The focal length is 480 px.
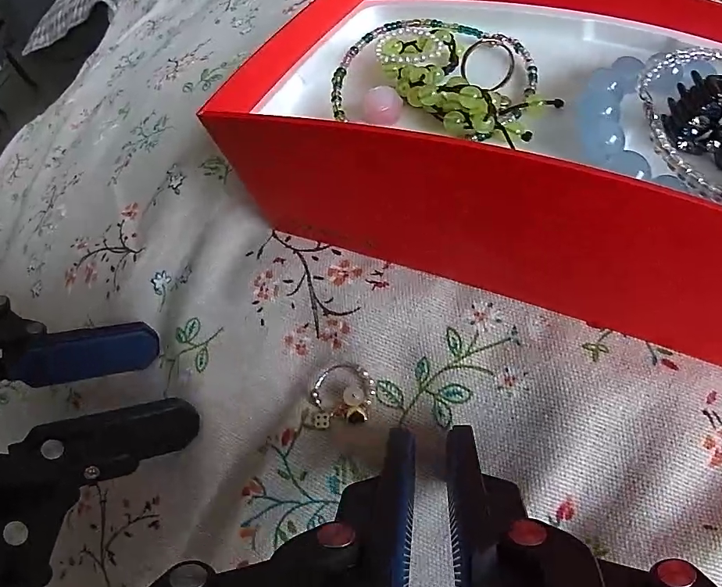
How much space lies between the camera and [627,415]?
10.4 cm

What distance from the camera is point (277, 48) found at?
5.64 inches

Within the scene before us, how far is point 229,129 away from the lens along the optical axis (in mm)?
128

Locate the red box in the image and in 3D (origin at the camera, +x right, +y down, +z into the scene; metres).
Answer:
[532,237], at (0.038, -0.013, 0.101)

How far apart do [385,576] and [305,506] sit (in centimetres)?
5.7

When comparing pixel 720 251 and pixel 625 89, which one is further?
pixel 625 89

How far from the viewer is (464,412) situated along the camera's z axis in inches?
4.76

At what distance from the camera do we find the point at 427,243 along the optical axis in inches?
5.03

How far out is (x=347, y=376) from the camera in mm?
137

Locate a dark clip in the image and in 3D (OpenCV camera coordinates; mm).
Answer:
(709,119), at (81, -44, 88)

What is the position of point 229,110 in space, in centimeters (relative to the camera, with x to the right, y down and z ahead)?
(-4.1, -5.5, 13.6)

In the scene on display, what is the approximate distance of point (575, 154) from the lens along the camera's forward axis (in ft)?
0.34

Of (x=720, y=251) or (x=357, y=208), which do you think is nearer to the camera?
(x=720, y=251)

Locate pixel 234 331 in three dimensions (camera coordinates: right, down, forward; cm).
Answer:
(-4.3, 1.2, 15.8)

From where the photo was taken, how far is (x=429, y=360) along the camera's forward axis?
0.13 m

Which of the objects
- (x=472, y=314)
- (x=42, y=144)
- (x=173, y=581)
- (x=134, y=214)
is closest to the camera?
(x=173, y=581)

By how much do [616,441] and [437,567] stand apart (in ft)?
0.18

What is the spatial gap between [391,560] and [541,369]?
0.221ft

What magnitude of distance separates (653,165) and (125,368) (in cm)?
17.8
